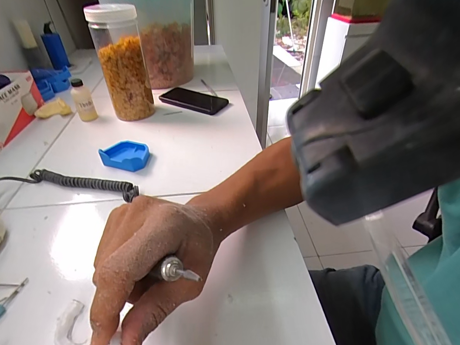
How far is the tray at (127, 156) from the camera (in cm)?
46.5
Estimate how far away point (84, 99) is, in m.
0.551
